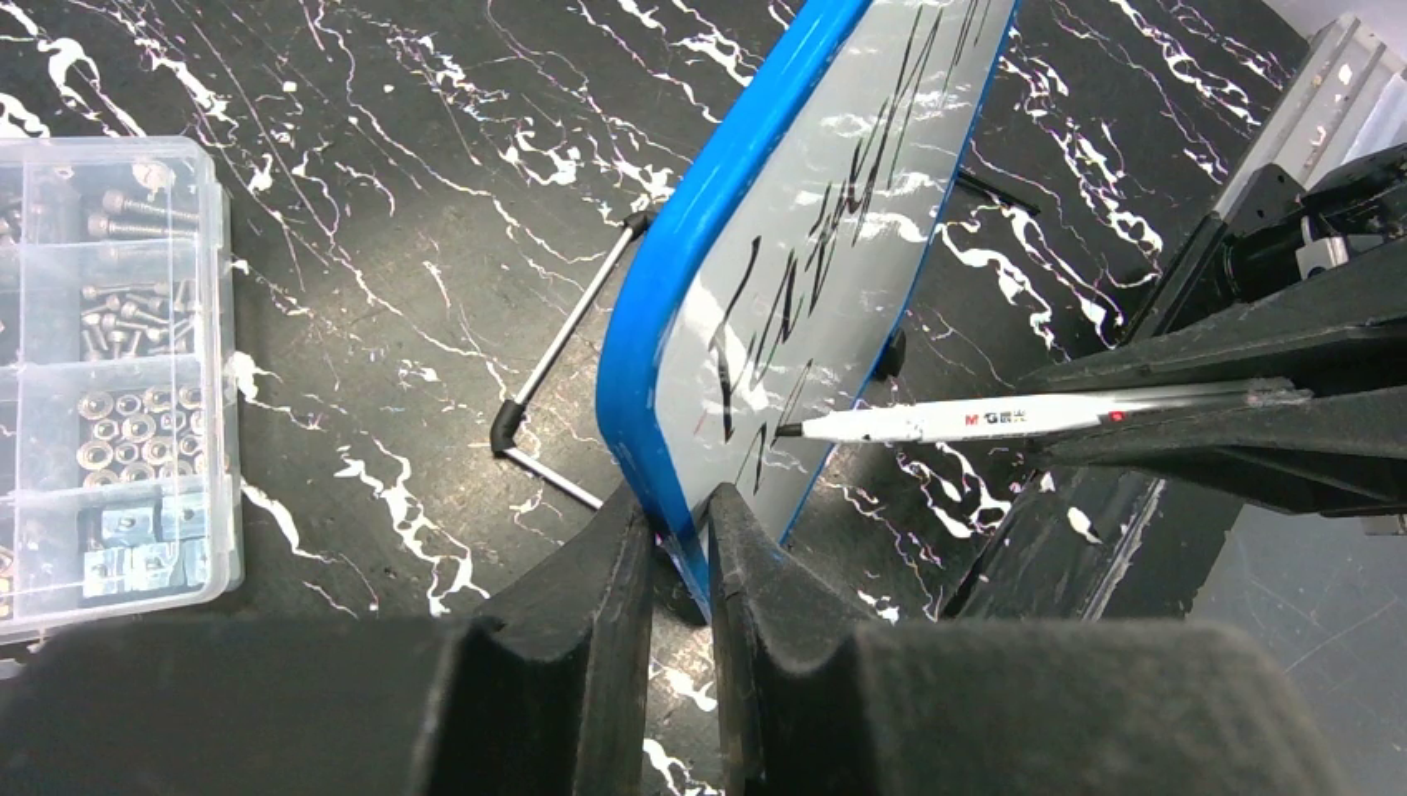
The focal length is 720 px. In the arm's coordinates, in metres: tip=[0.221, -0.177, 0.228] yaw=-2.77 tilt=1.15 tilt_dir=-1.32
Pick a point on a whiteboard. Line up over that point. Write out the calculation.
Whiteboard: pixel (774, 272)
Where the gripper would land: (678, 490)
Gap right in the image ≈ 0.002 m
Gap up in the image ≈ 0.025 m
Image right, in the arm's axes = (cos(yaw), sin(yaw)) = (cos(-2.77), sin(-2.77)) = (-0.932, -0.363)
Image up, in the arm's axes = (-sin(yaw), cos(yaw)) = (0.363, -0.932)
Move = gap right * image right + gap up * image up = 0.002 * (-0.932, -0.363) + 0.025 * (0.363, -0.932) = (0.007, -0.024) m
Target = tip + move = (0.221, -0.177) + (0.007, -0.024) = (0.228, -0.201) m
Length of the move = sqrt(0.007^2 + (-0.024)^2) = 0.025 m
Lined up to begin with (within 0.02 m)? 0.025 >= 0.02, so no
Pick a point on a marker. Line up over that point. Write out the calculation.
Marker: pixel (1022, 415)
Where the gripper would land: (678, 490)
Gap right in the image ≈ 0.089 m
Gap up in the image ≈ 0.021 m
Image right, in the arm's axes = (cos(yaw), sin(yaw)) = (cos(-2.77), sin(-2.77)) = (-0.932, -0.363)
Image up, in the arm's axes = (-sin(yaw), cos(yaw)) = (0.363, -0.932)
Move = gap right * image right + gap up * image up = 0.089 * (-0.932, -0.363) + 0.021 * (0.363, -0.932) = (-0.075, -0.052) m
Target = tip + move = (0.221, -0.177) + (-0.075, -0.052) = (0.146, -0.229) m
Length of the move = sqrt((-0.075)^2 + (-0.052)^2) = 0.091 m
Lined up to begin with (within 0.02 m)? 0.091 >= 0.02, so no
